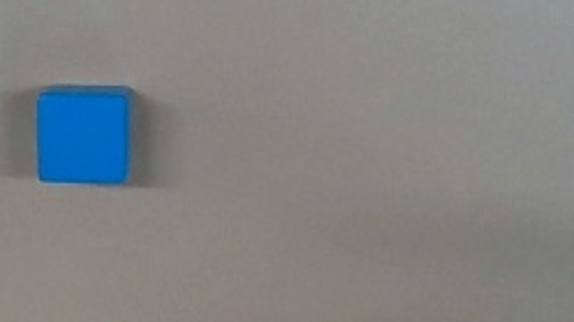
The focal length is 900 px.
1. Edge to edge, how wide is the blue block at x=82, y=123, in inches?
Roughly 2.0 in
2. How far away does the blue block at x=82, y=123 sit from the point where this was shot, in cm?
Roughly 49.5 cm
